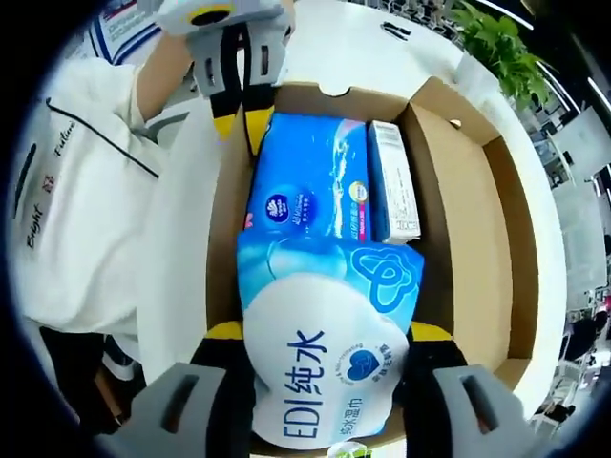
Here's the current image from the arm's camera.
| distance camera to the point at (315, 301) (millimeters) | 69 |
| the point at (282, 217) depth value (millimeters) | 138 |
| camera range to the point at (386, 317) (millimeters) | 75 |
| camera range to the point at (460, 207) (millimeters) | 134 |
